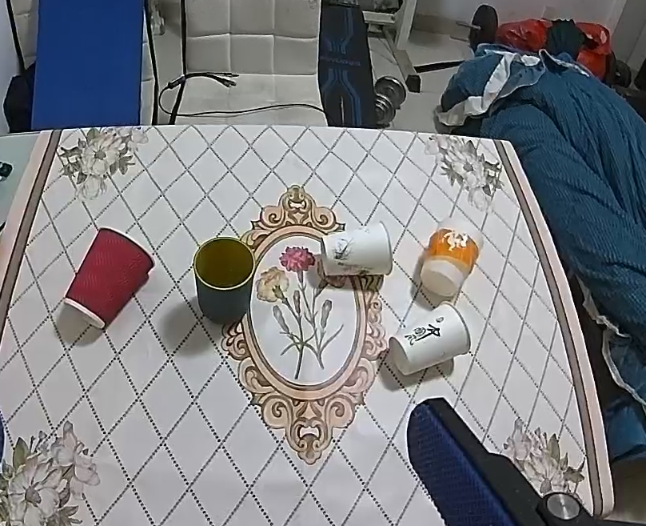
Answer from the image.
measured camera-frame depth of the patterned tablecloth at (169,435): 53 cm
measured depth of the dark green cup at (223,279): 59 cm
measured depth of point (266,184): 76 cm
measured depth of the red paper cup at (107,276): 56 cm
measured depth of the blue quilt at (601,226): 135 cm
